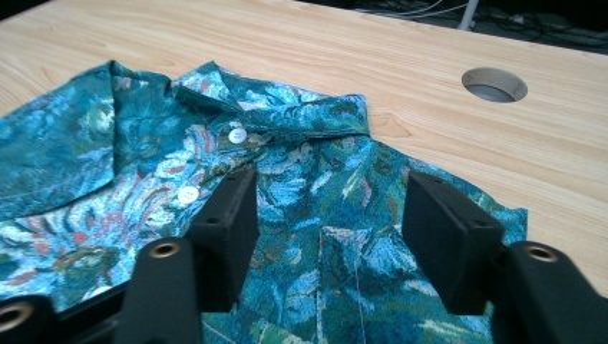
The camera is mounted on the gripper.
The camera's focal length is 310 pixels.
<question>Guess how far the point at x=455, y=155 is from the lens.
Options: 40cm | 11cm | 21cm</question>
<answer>21cm</answer>
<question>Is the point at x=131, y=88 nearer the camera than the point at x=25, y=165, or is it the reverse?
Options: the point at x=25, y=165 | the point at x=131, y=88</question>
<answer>the point at x=25, y=165</answer>
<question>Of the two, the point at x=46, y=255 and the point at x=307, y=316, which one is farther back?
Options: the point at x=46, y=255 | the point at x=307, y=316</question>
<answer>the point at x=46, y=255</answer>
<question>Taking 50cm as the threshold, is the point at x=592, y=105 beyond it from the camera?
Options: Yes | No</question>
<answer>No</answer>
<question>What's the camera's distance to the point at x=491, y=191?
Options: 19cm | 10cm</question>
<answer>19cm</answer>
